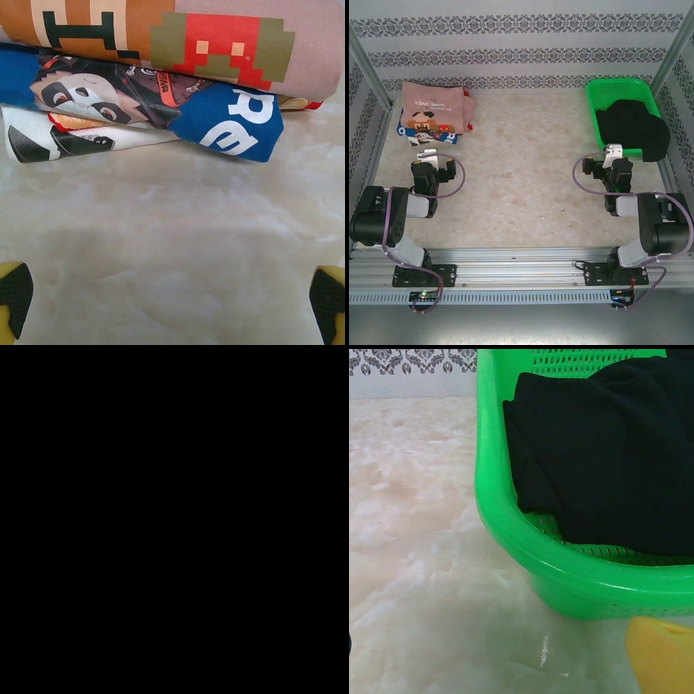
### What distance is the basket located at (558,565) from the robot's fingertips (cm)? Round it.
Approximately 3 centimetres.

### Lateral shift needed to align the end effector with the black shirt located at (616,464) (cm)? Round it.
I'd say 8 centimetres right.

### Which direction, up or down in its own view, must the hand go to point right at the black shirt located at (616,464)?
Looks like up.

### What's the forward offset of the black shirt located at (616,464) from the fingertips along the tool axis (cm)? Round it.
About 11 centimetres, forward only.

